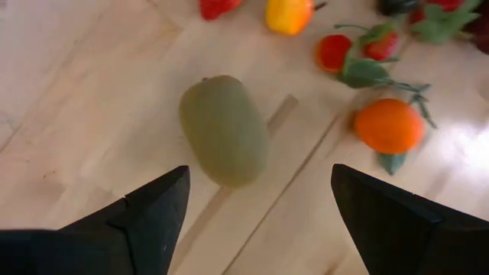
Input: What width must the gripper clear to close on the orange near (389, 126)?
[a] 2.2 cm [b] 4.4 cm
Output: [b]
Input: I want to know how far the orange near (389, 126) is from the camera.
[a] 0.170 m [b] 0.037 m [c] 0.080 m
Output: [a]
